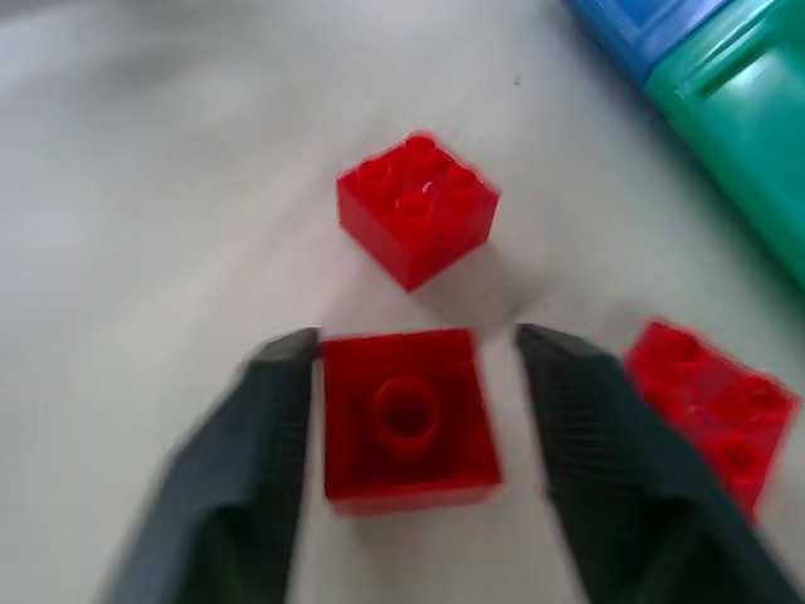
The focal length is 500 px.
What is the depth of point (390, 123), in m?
0.183
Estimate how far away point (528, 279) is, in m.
0.145
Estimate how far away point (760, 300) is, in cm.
14.1
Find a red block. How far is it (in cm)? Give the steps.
Position in the image: (415, 206)
Edges: (370, 158), (465, 254)
Size in pixels = sqrt((465 - 370)^2 + (254 - 158)^2) = 135 px
Real size: about 3.8 cm
Distance = focal length * real size / size in pixels = 500 * 3.8 / 135 = 14.1 cm
